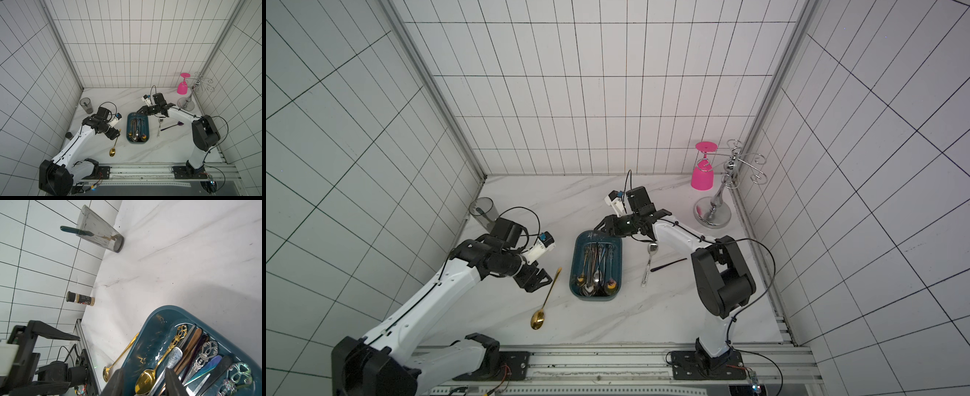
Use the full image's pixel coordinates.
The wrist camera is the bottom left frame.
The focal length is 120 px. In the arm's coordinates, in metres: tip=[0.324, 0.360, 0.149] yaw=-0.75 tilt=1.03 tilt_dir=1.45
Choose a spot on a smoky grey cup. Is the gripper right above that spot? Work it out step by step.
Smoky grey cup: pixel (99, 229)
Spot straight below the gripper: (202, 362)
Gap right in the image ~ -0.226 m
Gap up in the image ~ 0.340 m
Image right, in the arm's axes = (cos(yaw), sin(yaw)) = (cos(-0.75), sin(-0.75)) = (0.732, -0.682)
Image up, in the arm's axes = (-sin(yaw), cos(yaw)) = (0.682, 0.732)
Move = gap right * image right + gap up * image up = -0.226 * (0.732, -0.682) + 0.340 * (0.682, 0.732) = (0.066, 0.403) m
Goal = tip + move = (0.324, 0.360) + (0.066, 0.403) = (0.390, 0.763) m
Length of the move = sqrt(0.066**2 + 0.403**2) = 0.408 m
Lined up (within 0.02 m)? 0.408 >= 0.02, so no
